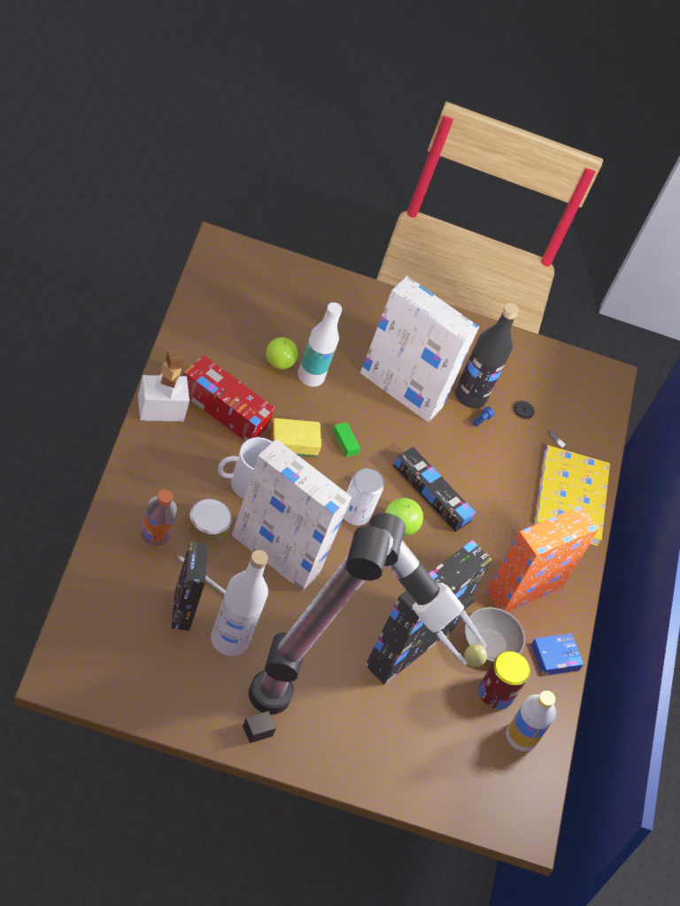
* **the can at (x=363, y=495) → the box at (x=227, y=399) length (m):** 0.36
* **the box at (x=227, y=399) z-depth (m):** 3.83
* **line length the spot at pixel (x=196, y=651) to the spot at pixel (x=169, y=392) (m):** 0.56
